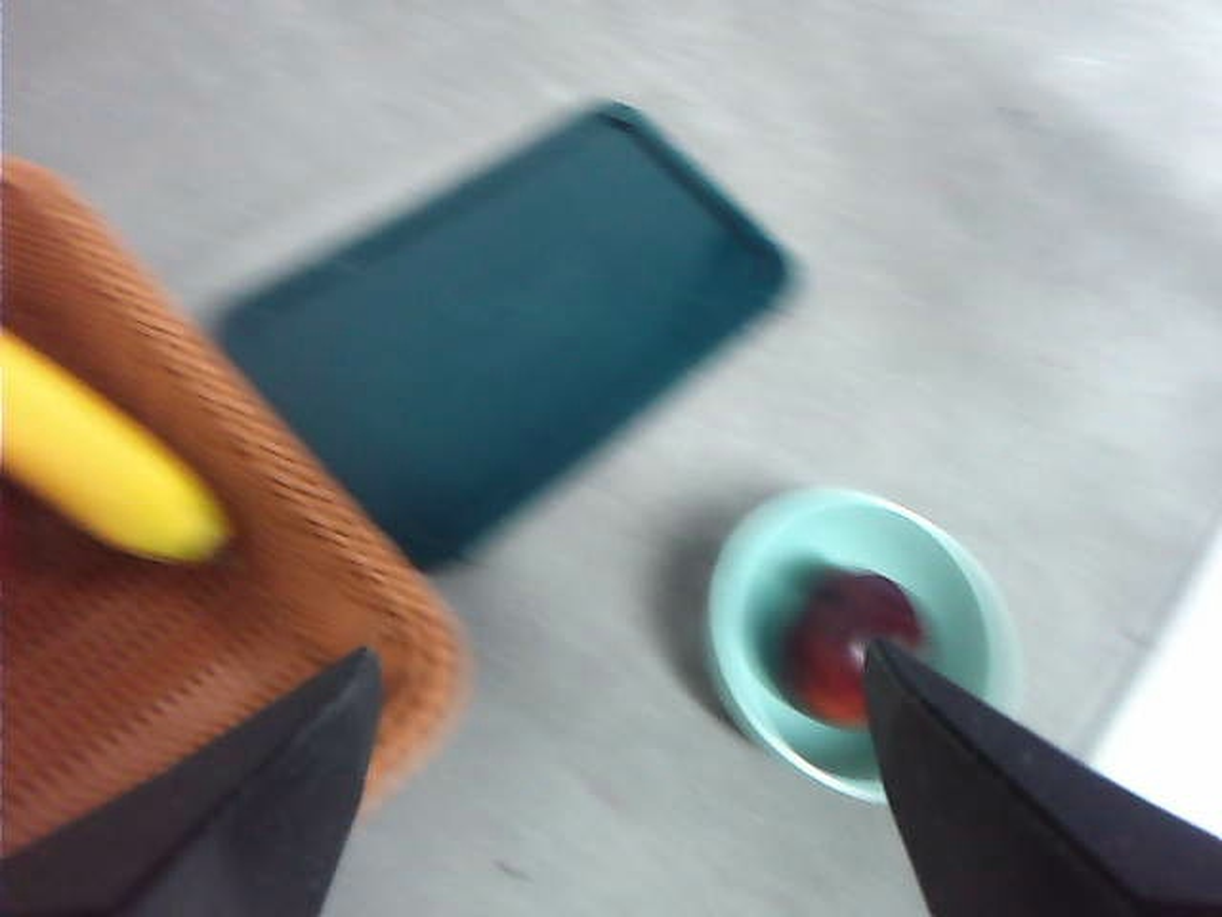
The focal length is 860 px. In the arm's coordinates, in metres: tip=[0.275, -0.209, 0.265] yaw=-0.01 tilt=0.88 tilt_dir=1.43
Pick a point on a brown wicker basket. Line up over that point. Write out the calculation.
Brown wicker basket: pixel (138, 660)
Where the gripper would land: (529, 847)
Offset right in the image ~ -0.147 m
Offset up in the image ~ 0.058 m
Image right, in the arm's axes = (cos(yaw), sin(yaw)) = (cos(-0.01), sin(-0.01)) = (1.000, -0.010)
Image up, in the arm's axes = (-sin(yaw), cos(yaw)) = (0.010, 1.000)
Move = offset right * image right + offset up * image up = -0.147 * (1.000, -0.010) + 0.058 * (0.010, 1.000) = (-0.146, 0.059) m
Goal = tip + move = (0.275, -0.209) + (-0.146, 0.059) = (0.129, -0.150) m
Length of the move = sqrt((-0.146)**2 + 0.059**2) = 0.157 m
Lined up before moving (within 0.02 m)? 0.157 >= 0.02, so no
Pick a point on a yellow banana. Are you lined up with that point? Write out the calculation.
Yellow banana: pixel (73, 449)
Where the gripper would land: (529, 847)
Offset right in the image ~ -0.170 m
Offset up in the image ~ 0.118 m
Image right, in the arm's axes = (cos(yaw), sin(yaw)) = (cos(-0.01), sin(-0.01)) = (1.000, -0.010)
Image up, in the arm's axes = (-sin(yaw), cos(yaw)) = (0.010, 1.000)
Move = offset right * image right + offset up * image up = -0.170 * (1.000, -0.010) + 0.118 * (0.010, 1.000) = (-0.169, 0.120) m
Goal = tip + move = (0.275, -0.209) + (-0.169, 0.120) = (0.106, -0.089) m
Length of the move = sqrt((-0.169)**2 + 0.120**2) = 0.207 m
Lined up (within 0.02 m)? 0.207 >= 0.02, so no
